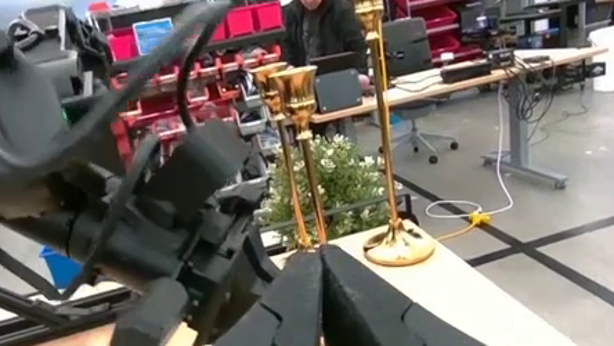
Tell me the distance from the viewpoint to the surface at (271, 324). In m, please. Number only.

0.065

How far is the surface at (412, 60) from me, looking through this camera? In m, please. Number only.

3.351

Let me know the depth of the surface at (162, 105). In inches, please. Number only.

90.5

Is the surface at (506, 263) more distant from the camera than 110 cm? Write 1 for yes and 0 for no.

1

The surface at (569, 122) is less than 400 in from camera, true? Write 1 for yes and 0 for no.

1

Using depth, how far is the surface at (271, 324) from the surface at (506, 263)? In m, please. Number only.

2.391

